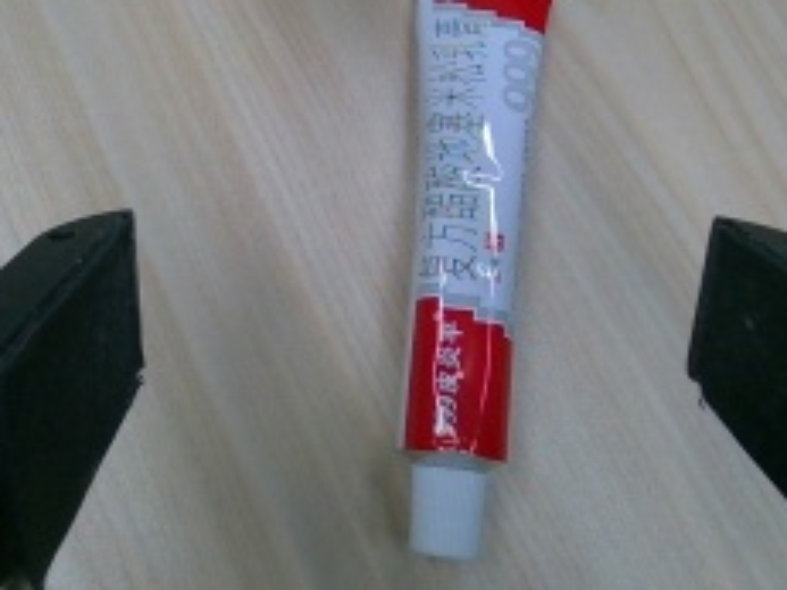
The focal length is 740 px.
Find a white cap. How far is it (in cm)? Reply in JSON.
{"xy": [448, 520], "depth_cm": 13.8}
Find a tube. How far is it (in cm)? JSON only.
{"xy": [482, 22], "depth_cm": 17.3}
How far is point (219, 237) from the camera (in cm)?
16.3
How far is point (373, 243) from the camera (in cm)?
16.8
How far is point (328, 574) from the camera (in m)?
0.147
